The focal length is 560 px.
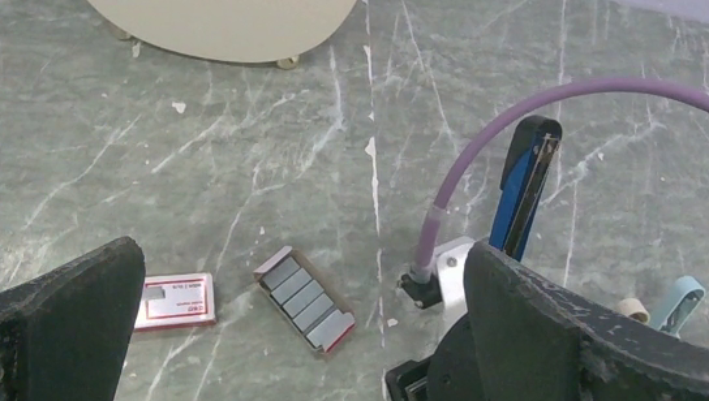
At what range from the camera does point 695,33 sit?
77.9cm

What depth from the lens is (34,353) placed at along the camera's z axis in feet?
0.30

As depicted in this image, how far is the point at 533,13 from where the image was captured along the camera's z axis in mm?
693

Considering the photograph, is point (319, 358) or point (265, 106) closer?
point (319, 358)

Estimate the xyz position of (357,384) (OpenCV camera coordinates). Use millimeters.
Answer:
(2, 139, 430)

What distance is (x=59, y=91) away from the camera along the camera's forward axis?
0.46m

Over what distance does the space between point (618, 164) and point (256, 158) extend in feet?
1.29

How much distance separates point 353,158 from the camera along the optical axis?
1.706 ft

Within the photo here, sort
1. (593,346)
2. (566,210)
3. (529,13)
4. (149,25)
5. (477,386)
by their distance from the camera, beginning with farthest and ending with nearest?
(529,13) → (566,210) → (149,25) → (477,386) → (593,346)

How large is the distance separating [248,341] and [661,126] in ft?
1.76

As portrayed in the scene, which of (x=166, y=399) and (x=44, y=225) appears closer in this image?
(x=166, y=399)

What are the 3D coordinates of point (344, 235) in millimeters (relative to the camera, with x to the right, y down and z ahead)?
(-9, 29, 483)

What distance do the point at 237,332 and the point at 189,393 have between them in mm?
54

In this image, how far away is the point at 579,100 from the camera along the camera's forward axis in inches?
25.44

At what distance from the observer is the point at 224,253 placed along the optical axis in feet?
1.46

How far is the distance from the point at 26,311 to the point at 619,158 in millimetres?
637

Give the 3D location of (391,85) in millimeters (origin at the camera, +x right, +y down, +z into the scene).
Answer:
(37, -118, 573)

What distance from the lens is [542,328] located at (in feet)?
0.32

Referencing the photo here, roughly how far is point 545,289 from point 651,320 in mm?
503

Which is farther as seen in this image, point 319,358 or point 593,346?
point 319,358

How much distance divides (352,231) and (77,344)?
1.258ft

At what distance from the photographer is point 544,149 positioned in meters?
0.42

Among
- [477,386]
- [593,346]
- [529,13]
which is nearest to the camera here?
[593,346]
